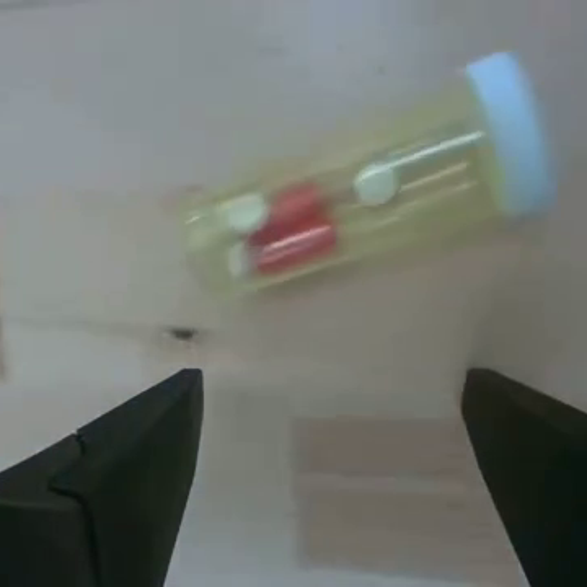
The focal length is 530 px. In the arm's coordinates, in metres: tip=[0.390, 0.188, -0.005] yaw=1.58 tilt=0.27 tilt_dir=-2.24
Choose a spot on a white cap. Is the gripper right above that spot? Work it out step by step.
White cap: pixel (511, 111)
Going straight down, the gripper lands at: (340, 372)
Error right in the image: about 0.032 m
Error up in the image: about 0.055 m
Image right, in the arm's axes = (cos(yaw), sin(yaw)) = (cos(1.58), sin(1.58)) = (-0.009, 1.000)
Image up, in the arm's axes = (-sin(yaw), cos(yaw)) = (-1.000, -0.009)
Move = error right * image right + error up * image up = 0.032 * (-0.009, 1.000) + 0.055 * (-1.000, -0.009) = (-0.055, 0.032) m
Goal = tip + move = (0.390, 0.188) + (-0.055, 0.032) = (0.335, 0.220) m
Distance to move = sqrt((-0.055)^2 + 0.032^2) = 0.064 m
Lined up (within 0.02 m)? 0.064 >= 0.02, so no
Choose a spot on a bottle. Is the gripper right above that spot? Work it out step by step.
Bottle: pixel (357, 181)
Going straight down, the gripper lands at: (340, 372)
Error right in the image: about 0.003 m
Error up in the image: about 0.042 m
Image right, in the arm's axes = (cos(yaw), sin(yaw)) = (cos(1.58), sin(1.58)) = (-0.009, 1.000)
Image up, in the arm's axes = (-sin(yaw), cos(yaw)) = (-1.000, -0.009)
Move = error right * image right + error up * image up = 0.003 * (-0.009, 1.000) + 0.042 * (-1.000, -0.009) = (-0.042, 0.003) m
Goal = tip + move = (0.390, 0.188) + (-0.042, 0.003) = (0.348, 0.191) m
Distance to move = sqrt((-0.042)^2 + 0.003^2) = 0.042 m
Lined up (within 0.02 m)? 0.042 >= 0.02, so no
